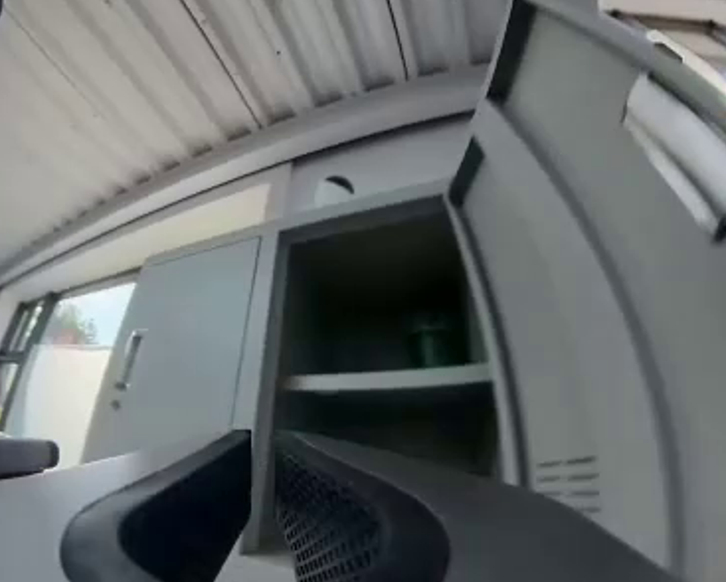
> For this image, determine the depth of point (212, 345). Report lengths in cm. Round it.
35cm.
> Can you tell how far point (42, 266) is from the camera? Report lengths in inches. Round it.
62in.
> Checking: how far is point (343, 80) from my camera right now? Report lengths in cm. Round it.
117cm.
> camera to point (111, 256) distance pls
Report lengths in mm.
1508mm.
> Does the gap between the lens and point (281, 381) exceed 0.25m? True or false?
True.
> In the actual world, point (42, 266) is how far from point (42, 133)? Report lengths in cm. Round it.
134cm.
